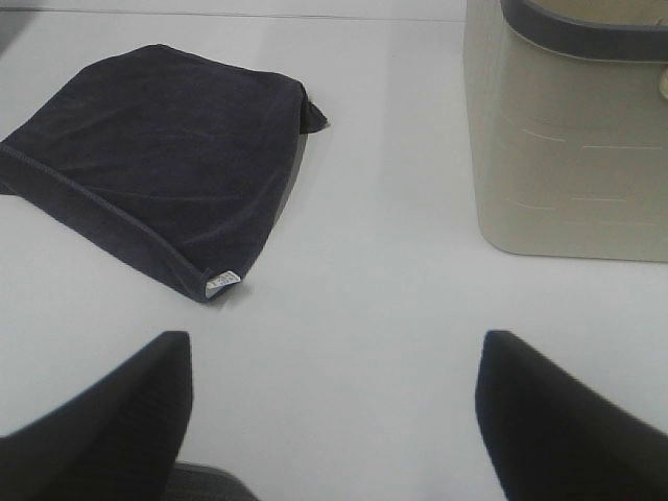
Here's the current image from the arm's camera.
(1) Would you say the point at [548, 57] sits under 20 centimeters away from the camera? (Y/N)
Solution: N
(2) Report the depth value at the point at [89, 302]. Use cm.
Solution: about 42.9 centimeters
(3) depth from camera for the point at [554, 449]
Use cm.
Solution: about 8.6 centimeters
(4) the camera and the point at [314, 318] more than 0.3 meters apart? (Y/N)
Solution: Y
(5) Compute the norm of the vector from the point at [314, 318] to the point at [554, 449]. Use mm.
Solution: about 329 millimeters
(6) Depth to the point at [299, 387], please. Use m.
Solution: about 0.376 meters
